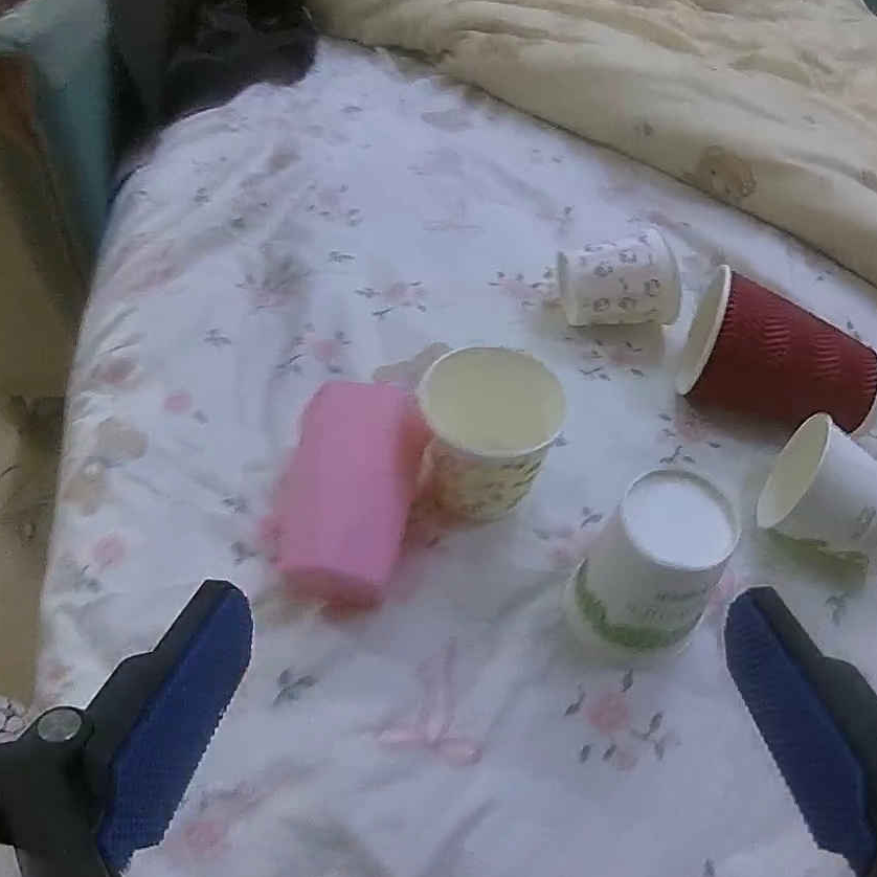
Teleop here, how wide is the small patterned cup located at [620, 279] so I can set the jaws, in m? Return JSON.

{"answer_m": 0.057}

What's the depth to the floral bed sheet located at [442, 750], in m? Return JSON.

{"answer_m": 0.253}

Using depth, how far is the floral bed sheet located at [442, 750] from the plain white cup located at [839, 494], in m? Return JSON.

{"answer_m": 0.227}

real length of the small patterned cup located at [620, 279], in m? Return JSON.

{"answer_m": 0.082}

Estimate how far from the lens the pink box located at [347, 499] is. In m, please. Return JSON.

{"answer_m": 0.279}

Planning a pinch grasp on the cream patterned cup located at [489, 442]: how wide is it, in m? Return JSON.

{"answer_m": 0.061}

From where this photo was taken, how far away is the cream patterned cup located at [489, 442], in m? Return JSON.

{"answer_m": 0.288}

